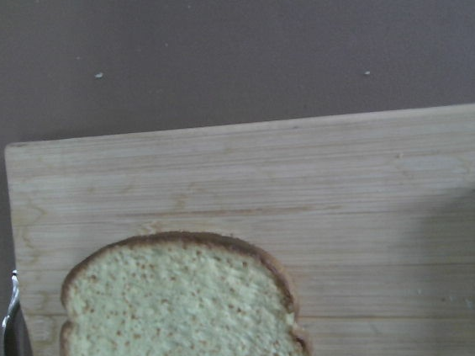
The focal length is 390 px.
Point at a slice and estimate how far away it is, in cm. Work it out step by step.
Location: (171, 310)
Endpoints: (67, 311), (297, 311)
Apparent span = 297 − 67 = 230 px
Actual span ≈ 10.1 cm
Depth = focal length × actual span ÷ apparent span = 390 × 10.1 ÷ 230 = 17.1 cm
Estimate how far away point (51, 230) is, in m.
0.193
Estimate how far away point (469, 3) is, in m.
0.170
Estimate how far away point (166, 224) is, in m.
0.185
